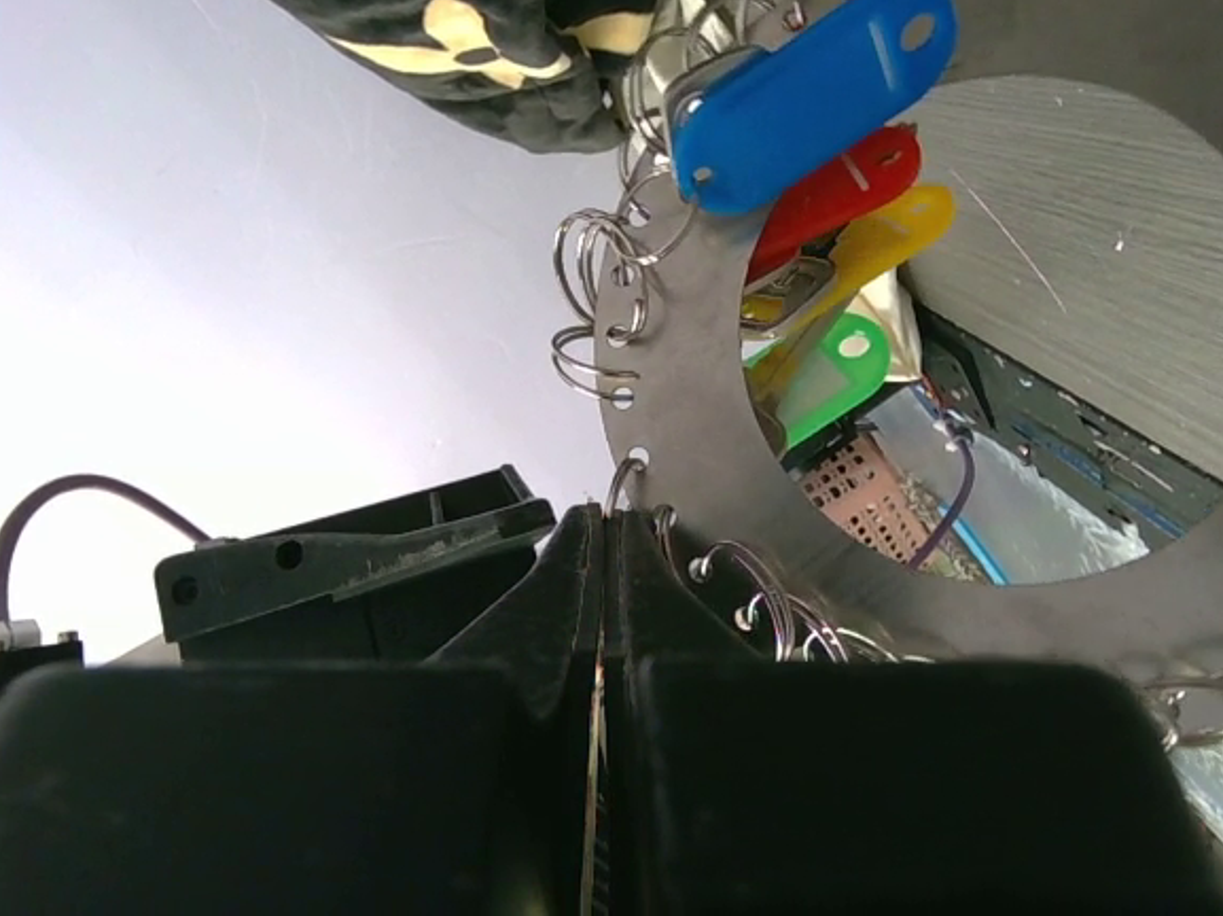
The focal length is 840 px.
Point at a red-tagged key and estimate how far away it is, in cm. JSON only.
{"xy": [880, 164], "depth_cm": 14.2}
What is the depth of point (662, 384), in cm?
14.9
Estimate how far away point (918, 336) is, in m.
0.548
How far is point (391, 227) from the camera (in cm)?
77.0
